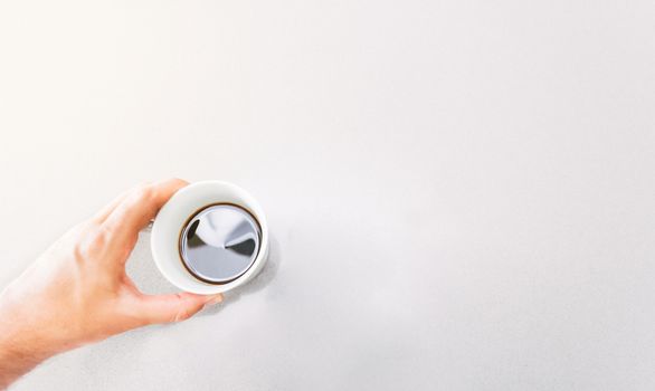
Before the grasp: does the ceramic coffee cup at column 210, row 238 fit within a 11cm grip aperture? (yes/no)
Yes

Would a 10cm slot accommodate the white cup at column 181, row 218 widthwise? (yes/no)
Yes

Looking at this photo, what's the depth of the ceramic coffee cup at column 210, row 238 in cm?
Approx. 42.1cm

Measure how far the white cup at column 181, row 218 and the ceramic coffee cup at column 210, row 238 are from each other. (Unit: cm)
Approx. 2.9cm

